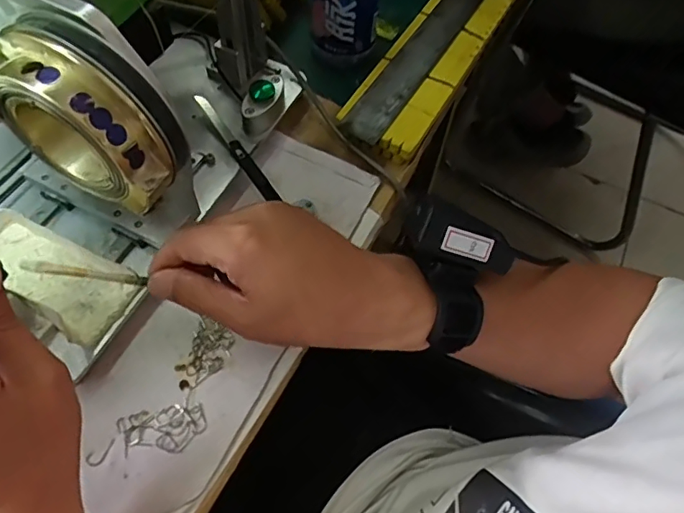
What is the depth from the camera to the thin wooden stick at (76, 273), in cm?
34.1
